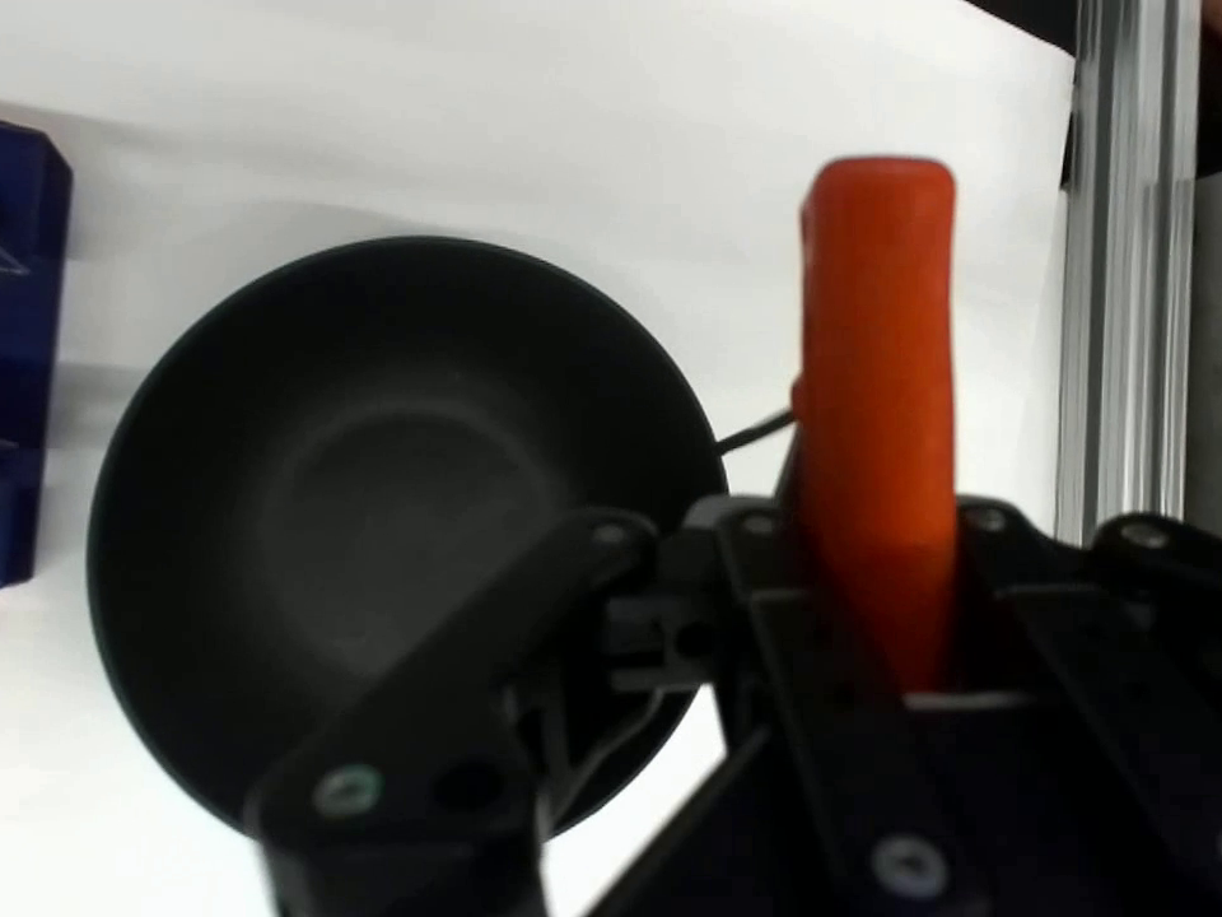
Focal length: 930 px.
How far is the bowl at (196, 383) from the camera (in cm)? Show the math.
Physical span ≈ 16.1 cm
Edge pixels: (100, 654), (611, 301)
Apparent span = √((611 - 100)² + (654 - 301)²) = 621 px
Distance = focal length × physical span / apparent span = 930 × 16.1 / 621 = 24.1 cm
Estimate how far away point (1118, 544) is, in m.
0.122
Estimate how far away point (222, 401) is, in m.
0.266
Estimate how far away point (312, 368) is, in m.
0.286
